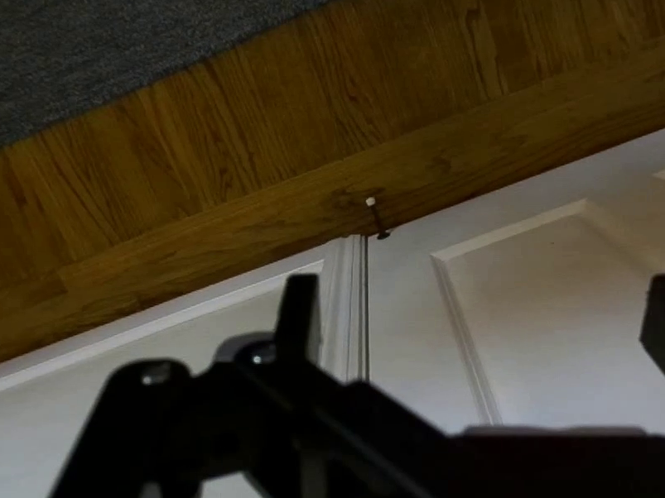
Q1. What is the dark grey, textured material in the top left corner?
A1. Carpet or a rug

Q2. how far away is the small door stop near (376, 218) from pixel (32, 165)
A2. Approximately 63.8 centimetres.

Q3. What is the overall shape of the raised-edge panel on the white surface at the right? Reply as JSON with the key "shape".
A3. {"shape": "rectangle"}

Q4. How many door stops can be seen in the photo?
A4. Just one

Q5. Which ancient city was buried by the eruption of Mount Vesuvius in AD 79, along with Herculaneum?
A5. Pompeii

